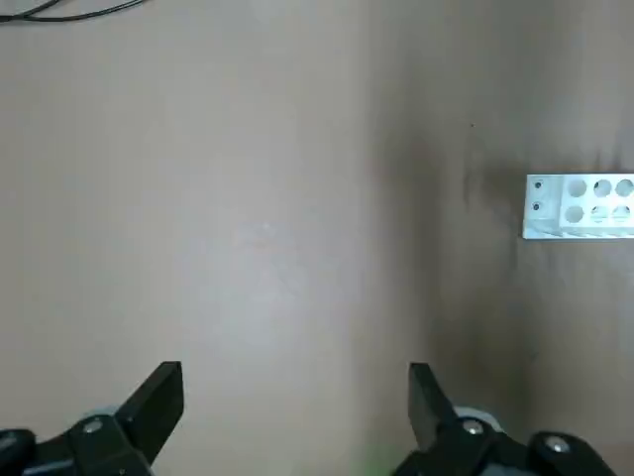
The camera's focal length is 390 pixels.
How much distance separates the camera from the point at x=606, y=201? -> 49.9 centimeters
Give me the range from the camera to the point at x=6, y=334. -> 65.7 centimeters
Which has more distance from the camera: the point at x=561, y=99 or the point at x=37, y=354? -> the point at x=37, y=354
